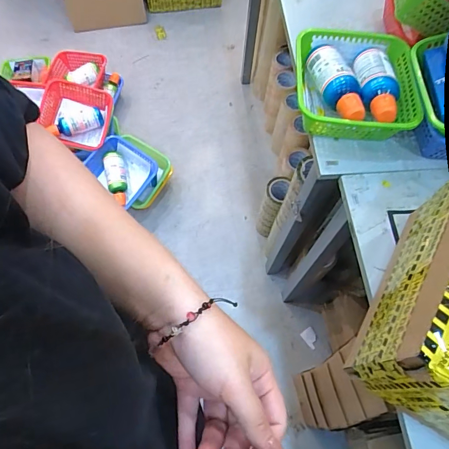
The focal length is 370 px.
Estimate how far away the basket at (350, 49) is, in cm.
72.5
